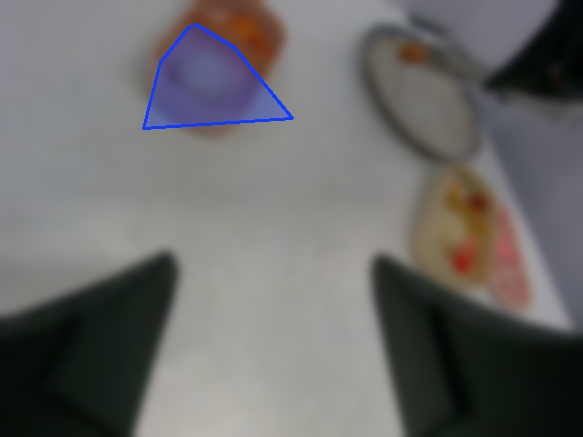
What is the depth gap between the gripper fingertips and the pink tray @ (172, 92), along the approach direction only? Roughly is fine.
210mm.
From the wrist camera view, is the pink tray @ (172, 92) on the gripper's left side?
Yes.
